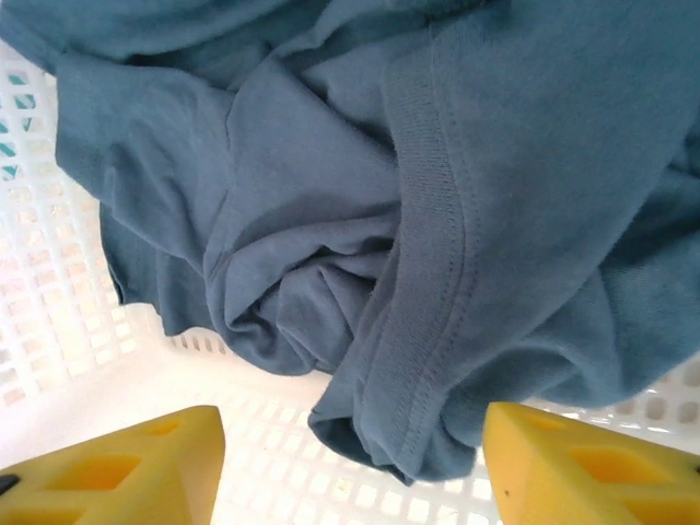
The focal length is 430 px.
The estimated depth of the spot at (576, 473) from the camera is 6cm.
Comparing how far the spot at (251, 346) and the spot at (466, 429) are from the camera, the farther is the spot at (251, 346).
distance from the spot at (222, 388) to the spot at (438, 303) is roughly 17cm
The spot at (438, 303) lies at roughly 11cm from the camera.
